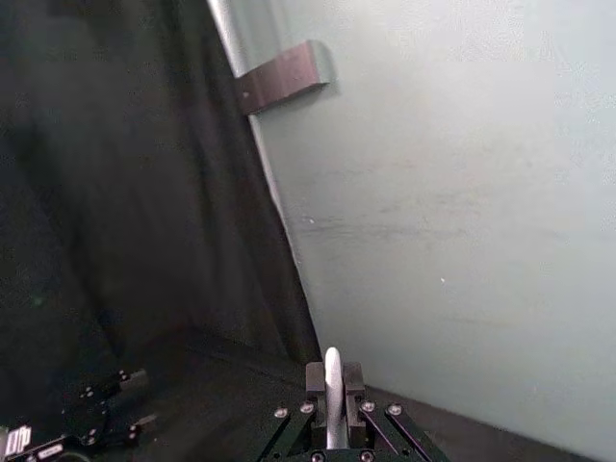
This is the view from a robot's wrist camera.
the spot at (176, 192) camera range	89.2 centimeters
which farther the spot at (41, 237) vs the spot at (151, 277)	The spot at (151, 277)
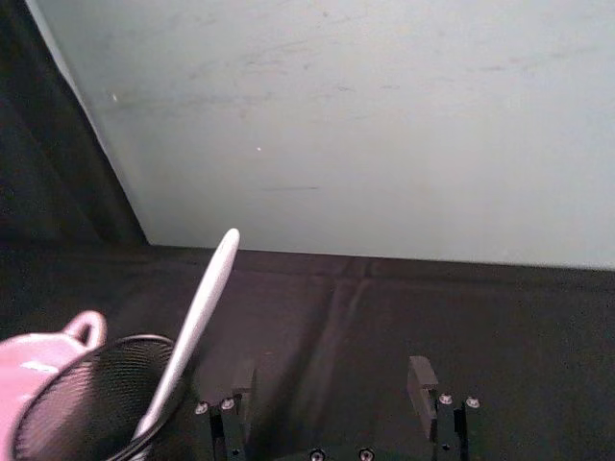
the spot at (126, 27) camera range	71.4 centimeters
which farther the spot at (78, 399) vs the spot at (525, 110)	The spot at (525, 110)
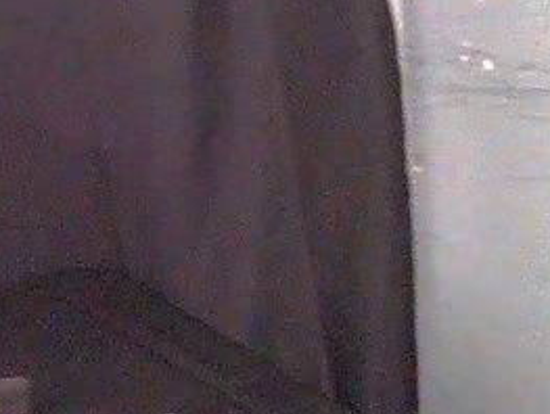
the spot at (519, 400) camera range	87.6 centimeters
